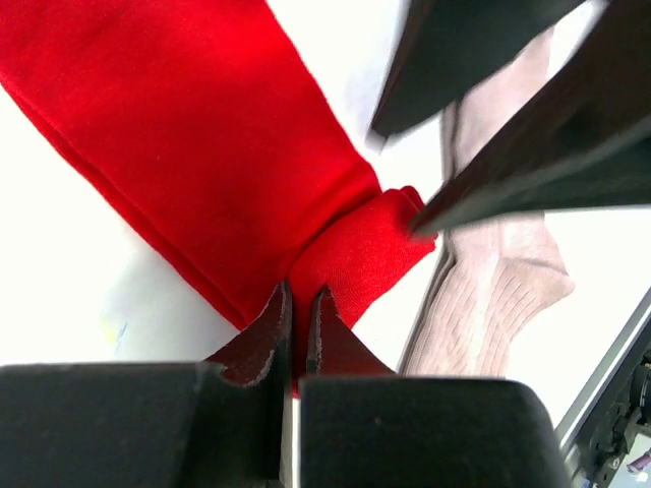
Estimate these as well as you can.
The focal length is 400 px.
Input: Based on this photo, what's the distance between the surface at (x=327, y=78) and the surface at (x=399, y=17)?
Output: Around 5.2 centimeters.
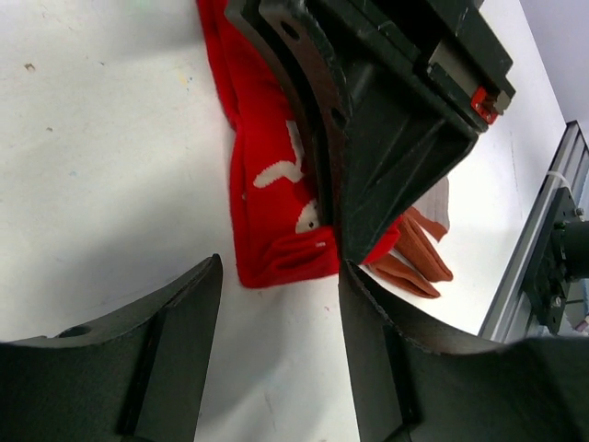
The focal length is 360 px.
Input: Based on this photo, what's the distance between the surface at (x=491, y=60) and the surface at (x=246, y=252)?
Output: Around 12.3 centimeters.
